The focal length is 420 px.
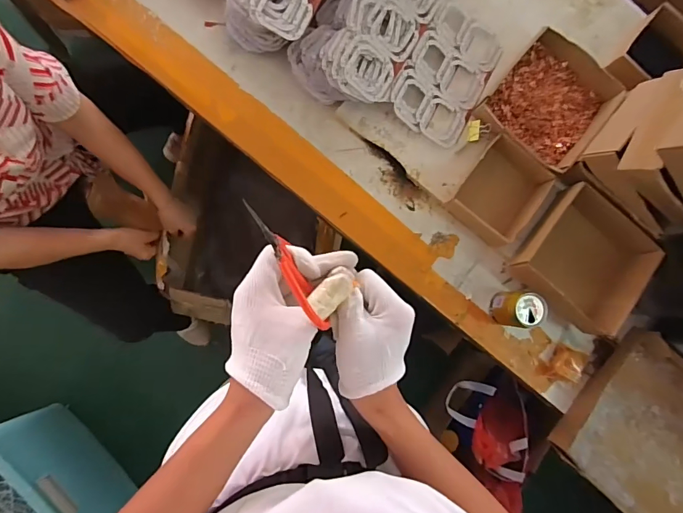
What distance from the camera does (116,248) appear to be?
85.5 cm

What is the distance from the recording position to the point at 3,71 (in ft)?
2.00

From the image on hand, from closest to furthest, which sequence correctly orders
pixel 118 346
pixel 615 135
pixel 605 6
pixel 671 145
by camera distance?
pixel 671 145 < pixel 615 135 < pixel 605 6 < pixel 118 346

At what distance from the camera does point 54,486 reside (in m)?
0.93

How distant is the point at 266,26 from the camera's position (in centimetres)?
67.5

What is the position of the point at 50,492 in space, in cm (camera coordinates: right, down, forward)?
(-62.9, 50.9, 90.5)

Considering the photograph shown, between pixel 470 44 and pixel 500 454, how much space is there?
0.97m

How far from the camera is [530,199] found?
77.0 cm

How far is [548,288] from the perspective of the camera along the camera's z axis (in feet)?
2.38

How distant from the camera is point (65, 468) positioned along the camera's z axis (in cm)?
100.6

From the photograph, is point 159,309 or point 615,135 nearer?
point 615,135

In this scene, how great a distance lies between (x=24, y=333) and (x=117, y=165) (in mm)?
795

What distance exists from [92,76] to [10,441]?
2.965ft

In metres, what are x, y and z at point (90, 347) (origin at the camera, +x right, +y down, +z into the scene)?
(-0.752, 0.273, 1.257)

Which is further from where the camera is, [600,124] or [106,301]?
[106,301]

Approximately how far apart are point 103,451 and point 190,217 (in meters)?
0.78

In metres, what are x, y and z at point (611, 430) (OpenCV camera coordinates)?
(0.497, 0.320, 0.772)

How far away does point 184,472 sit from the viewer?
316 mm

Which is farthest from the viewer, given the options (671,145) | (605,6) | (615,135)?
(605,6)

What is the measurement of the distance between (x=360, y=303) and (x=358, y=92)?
1.549ft

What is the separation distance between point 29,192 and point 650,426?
1.24m

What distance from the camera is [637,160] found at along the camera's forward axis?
0.64 metres

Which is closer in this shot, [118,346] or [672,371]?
[672,371]
